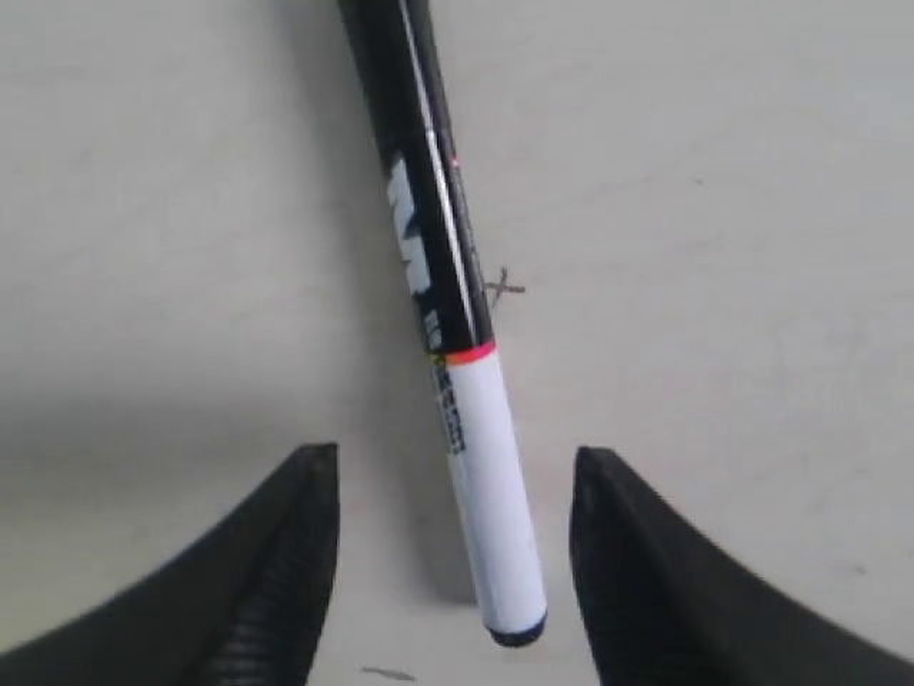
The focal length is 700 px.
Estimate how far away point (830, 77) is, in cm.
13.1
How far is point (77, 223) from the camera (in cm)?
15.1
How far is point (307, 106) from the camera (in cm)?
14.0
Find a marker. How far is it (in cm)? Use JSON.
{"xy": [392, 39], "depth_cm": 12.6}
